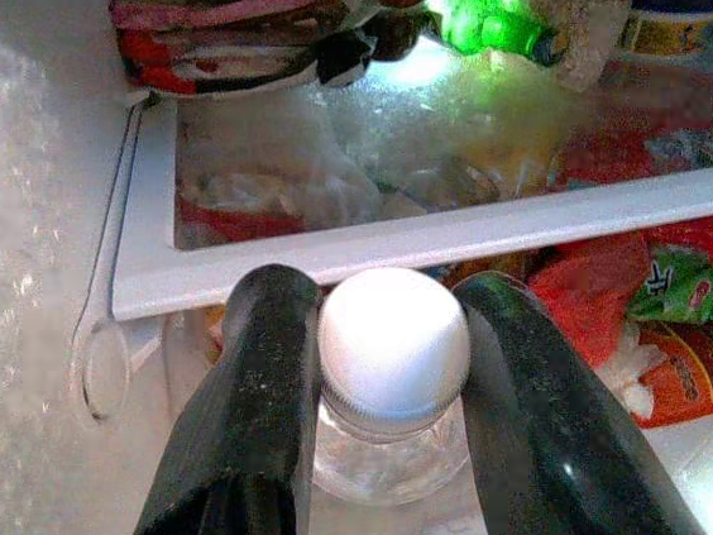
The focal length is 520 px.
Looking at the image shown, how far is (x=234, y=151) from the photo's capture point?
0.436m

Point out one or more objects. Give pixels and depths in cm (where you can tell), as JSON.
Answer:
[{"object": "small clear bottle", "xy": [395, 402]}, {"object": "drawer", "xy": [448, 232], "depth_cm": 27.4}]

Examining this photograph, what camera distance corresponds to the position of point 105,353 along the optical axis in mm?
220

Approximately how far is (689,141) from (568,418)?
0.463 metres

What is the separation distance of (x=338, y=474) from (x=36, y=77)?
0.166 m

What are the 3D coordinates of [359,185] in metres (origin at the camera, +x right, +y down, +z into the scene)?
(0.003, -0.070, 0.437)

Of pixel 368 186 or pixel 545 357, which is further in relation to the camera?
pixel 368 186

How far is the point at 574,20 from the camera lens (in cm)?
42.3

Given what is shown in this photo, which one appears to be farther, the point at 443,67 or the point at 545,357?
the point at 443,67

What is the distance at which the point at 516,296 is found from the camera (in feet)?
0.281

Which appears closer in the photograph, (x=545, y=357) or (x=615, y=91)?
(x=545, y=357)

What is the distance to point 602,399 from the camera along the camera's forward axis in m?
0.066

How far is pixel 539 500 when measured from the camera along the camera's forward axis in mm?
61

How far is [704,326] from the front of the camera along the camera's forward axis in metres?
0.429

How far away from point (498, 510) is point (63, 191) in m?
0.190

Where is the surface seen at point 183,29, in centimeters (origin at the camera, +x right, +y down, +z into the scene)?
(-12.5, -17.2, 36.9)

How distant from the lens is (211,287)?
238mm

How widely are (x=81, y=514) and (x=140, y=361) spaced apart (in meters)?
0.091
